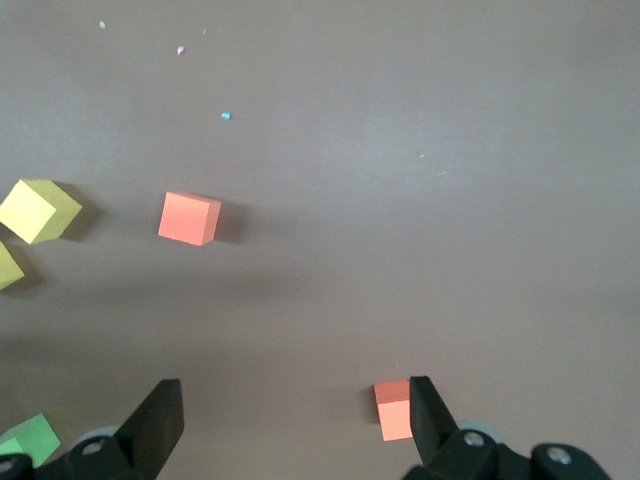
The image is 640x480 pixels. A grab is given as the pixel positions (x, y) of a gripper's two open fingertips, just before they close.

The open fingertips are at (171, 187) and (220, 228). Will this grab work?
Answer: Yes

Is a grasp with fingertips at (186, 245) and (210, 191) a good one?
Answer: Yes

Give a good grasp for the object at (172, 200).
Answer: [[184, 244], [199, 189]]

